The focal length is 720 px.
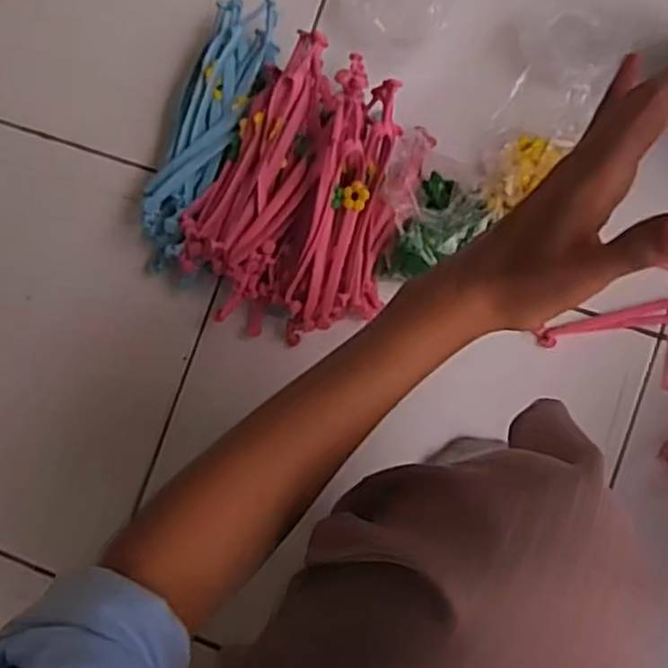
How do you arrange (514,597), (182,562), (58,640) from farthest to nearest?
(182,562) > (58,640) > (514,597)

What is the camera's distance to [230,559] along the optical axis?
0.330m

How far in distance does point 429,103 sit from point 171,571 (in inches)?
19.62

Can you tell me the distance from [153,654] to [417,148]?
48.2 centimetres

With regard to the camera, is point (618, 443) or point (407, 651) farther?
point (618, 443)

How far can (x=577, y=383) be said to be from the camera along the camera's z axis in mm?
634

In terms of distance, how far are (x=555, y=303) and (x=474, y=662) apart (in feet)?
0.462

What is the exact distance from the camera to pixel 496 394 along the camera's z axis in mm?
641

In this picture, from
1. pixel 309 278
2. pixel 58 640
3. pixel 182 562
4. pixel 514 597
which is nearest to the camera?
pixel 514 597

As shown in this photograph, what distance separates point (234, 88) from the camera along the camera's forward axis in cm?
63.7

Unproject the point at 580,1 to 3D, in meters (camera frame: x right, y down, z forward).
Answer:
(0.231, -0.311, 0.669)

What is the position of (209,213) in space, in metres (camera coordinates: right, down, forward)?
(-0.109, -0.106, 0.628)

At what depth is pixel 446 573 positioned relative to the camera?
24.7 cm

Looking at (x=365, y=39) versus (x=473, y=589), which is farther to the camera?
(x=365, y=39)

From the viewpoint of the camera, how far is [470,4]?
2.149ft

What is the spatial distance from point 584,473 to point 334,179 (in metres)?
0.368

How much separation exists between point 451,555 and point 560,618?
4.1 centimetres

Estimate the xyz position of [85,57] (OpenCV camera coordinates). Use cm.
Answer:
(-27.9, -31.0, 80.4)

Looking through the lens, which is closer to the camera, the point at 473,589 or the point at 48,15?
the point at 473,589

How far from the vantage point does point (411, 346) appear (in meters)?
0.321

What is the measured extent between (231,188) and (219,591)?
0.382 meters

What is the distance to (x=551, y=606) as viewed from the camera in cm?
24.0

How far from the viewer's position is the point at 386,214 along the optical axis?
631mm
